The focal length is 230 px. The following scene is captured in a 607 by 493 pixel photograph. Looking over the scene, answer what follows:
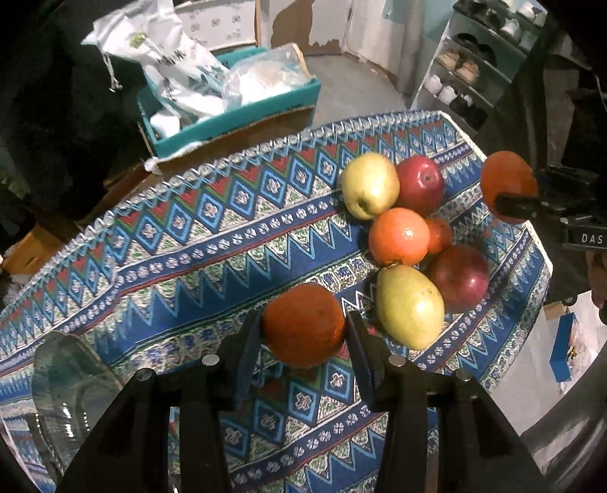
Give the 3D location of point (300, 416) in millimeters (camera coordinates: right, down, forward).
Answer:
(-1, 138, 166)

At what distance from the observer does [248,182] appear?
24.1 centimetres

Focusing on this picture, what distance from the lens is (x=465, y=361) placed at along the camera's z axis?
0.19m

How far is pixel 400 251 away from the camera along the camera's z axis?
0.20 meters

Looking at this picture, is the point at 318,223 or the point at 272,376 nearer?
the point at 272,376

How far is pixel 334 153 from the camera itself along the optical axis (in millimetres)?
273

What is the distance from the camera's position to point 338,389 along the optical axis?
18.4cm

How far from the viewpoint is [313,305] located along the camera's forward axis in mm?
107

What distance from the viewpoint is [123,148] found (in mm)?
454

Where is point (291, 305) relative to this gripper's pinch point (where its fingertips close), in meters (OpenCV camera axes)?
(-0.005, -0.011, -0.023)

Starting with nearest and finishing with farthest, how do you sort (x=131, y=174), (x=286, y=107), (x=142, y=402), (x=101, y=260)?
1. (x=142, y=402)
2. (x=101, y=260)
3. (x=286, y=107)
4. (x=131, y=174)

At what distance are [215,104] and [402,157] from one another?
13.84 inches

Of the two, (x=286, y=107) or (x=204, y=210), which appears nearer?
(x=204, y=210)

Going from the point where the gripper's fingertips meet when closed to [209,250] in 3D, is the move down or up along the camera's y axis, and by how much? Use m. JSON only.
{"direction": "up", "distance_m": 0.039}

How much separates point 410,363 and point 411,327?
0.358 ft

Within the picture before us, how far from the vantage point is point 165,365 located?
15.5cm

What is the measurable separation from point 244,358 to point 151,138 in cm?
38.1

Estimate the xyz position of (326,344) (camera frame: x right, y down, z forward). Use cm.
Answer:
(1.1, 4.2, 10.2)

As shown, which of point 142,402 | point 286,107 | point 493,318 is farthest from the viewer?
point 286,107

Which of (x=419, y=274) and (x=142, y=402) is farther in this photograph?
(x=419, y=274)

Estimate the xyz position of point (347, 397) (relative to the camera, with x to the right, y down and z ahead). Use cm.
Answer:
(4.1, 12.9, 18.1)

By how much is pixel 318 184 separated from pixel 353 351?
0.21 m

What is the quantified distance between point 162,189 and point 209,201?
6.0 cm

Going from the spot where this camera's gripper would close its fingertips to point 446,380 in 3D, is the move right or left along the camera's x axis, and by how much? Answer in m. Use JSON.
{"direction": "right", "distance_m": 0.054}

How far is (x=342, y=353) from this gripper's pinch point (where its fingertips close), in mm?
96

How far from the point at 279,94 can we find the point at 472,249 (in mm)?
395

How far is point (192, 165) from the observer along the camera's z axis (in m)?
0.37
